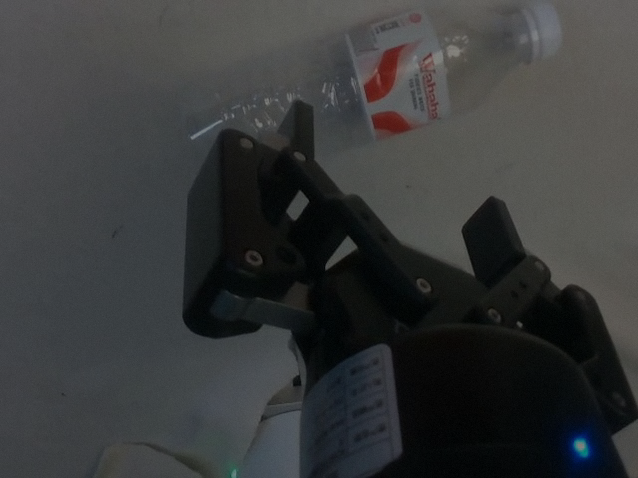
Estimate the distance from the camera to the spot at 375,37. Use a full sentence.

The photo places the spot at 375,37 at a depth of 349 millimeters.

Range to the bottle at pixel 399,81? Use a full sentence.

Measured from the camera, the bottle at pixel 399,81 is 343 millimeters away.

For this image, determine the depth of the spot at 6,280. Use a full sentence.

The z-distance from the camera to the spot at 6,280 is 488 millimeters.

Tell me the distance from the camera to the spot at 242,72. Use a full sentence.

From the lens, the spot at 242,72 is about 394 millimeters away.

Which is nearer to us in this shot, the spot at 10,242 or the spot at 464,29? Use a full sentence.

When the spot at 10,242 and the spot at 464,29 are compared by distance to the camera, the closer is the spot at 464,29.

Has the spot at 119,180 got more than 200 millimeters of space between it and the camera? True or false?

true

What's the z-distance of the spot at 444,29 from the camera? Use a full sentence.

Seen from the camera, the spot at 444,29 lies at a depth of 343 millimeters.

